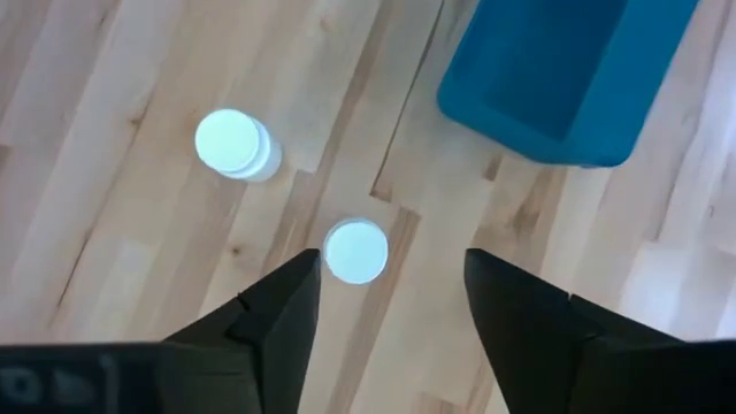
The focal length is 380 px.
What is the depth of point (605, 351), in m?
0.055
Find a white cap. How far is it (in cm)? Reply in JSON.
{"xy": [225, 137], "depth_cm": 20.8}
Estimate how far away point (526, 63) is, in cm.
29.4
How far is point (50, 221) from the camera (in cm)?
26.7
